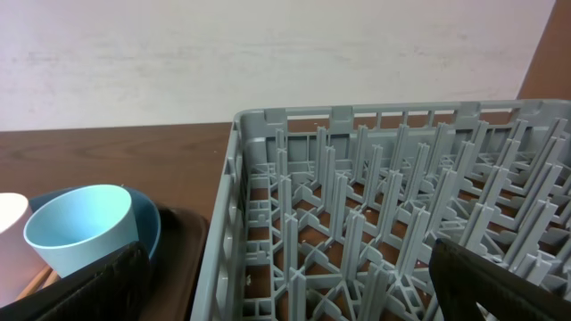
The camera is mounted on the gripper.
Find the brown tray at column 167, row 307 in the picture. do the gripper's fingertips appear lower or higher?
Higher
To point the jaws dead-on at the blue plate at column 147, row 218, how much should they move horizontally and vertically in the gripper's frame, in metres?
Left by 0.142 meters; down by 0.110 meters
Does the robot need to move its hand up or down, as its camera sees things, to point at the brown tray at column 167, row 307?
Down
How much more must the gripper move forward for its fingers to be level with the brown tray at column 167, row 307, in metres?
0.106 meters
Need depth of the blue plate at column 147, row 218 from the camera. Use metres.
0.301 meters
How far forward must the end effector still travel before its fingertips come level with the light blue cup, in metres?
0.145 meters
